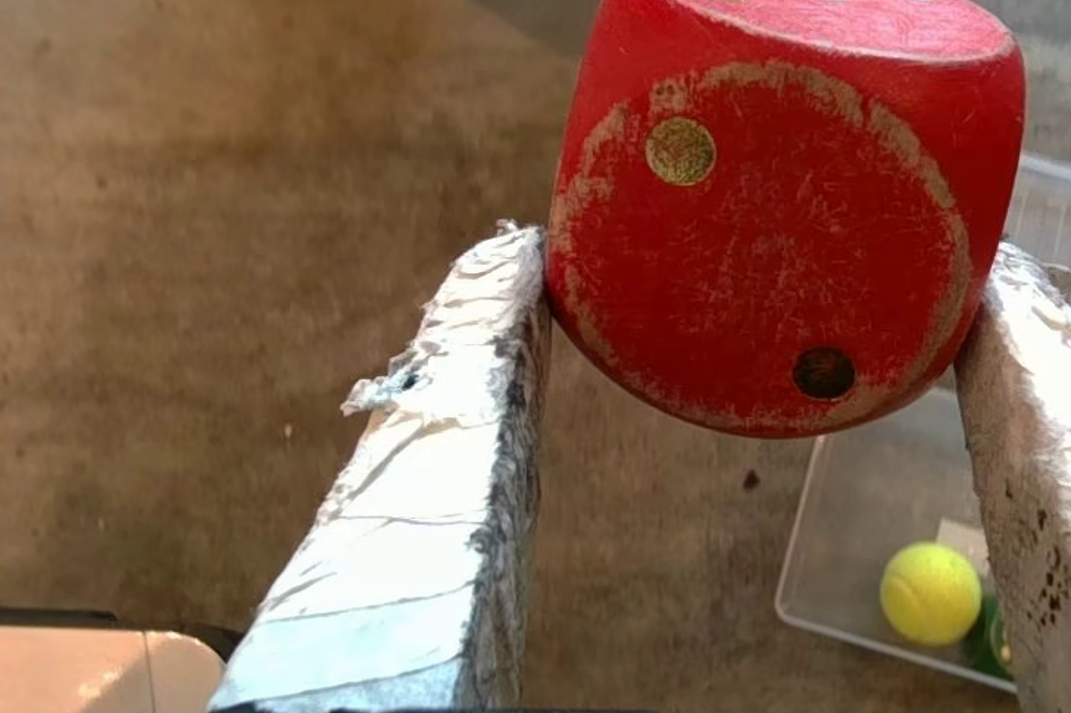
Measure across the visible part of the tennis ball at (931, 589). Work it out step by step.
Real span ≈ 6.9 cm
Edge pixels: (931, 540), (931, 647)
Span in the image = 647 − 540 = 107 px
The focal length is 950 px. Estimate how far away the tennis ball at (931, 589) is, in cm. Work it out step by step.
Distance = focal length × real span / span in the image = 950 × 6.9 / 107 = 61.3 cm
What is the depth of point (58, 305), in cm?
75.5
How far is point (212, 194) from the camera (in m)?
0.79
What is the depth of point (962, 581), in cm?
62.0
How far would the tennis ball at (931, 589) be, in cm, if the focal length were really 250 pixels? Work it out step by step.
Distance = focal length × real span / span in the image = 250 × 6.9 / 107 = 16.1 cm
